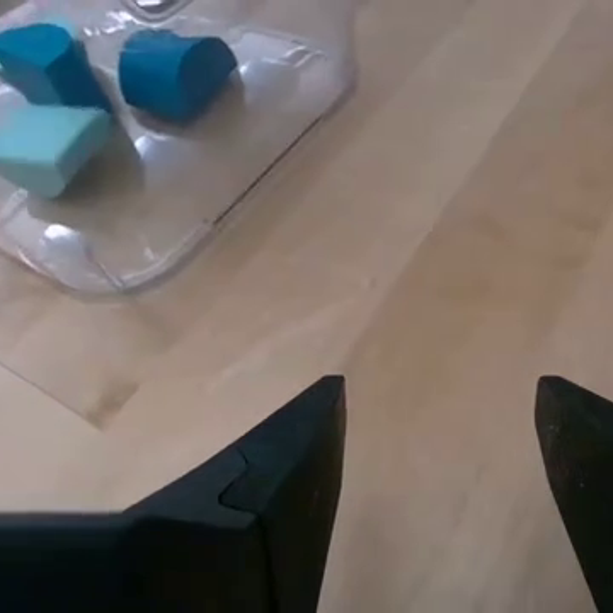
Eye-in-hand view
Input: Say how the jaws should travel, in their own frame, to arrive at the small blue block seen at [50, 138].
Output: 12.7 cm left, 4.7 cm up and 10.1 cm forward, gripper frame.
